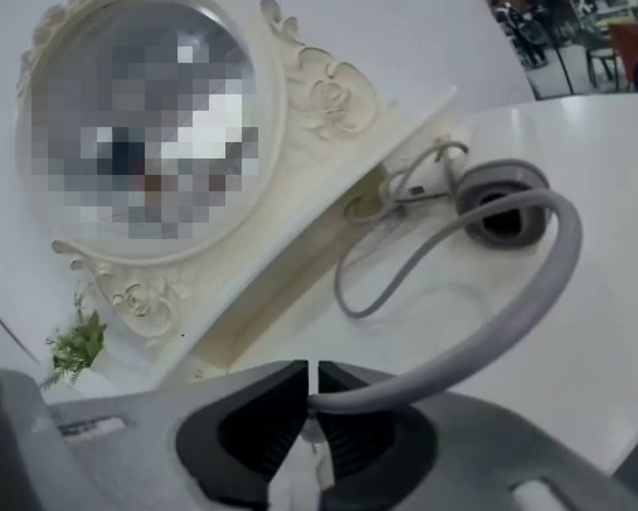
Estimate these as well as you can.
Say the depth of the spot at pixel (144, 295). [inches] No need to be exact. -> That's 12 inches.
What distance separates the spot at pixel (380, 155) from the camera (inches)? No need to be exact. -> Close to 9 inches.
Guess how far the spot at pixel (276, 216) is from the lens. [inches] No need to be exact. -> Roughly 13 inches.
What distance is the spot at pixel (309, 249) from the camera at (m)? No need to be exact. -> Maybe 0.37 metres.
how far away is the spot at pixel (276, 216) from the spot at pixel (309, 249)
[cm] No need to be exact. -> ~8 centimetres
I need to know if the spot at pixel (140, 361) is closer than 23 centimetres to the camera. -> Nope
